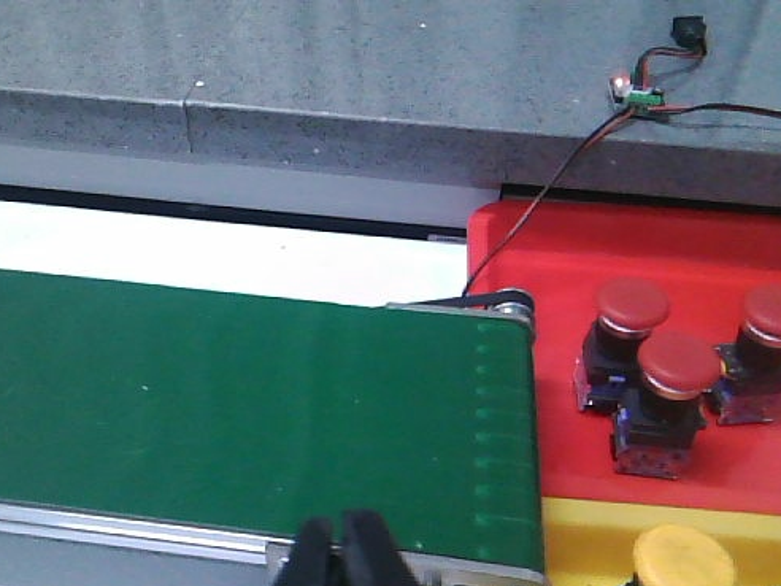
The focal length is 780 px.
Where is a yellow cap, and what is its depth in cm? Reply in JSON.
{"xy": [684, 572], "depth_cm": 29.3}
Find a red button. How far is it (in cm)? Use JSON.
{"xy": [632, 302], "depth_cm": 41.0}
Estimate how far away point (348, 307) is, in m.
0.414
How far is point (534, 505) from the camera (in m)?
0.327
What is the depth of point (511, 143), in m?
0.508
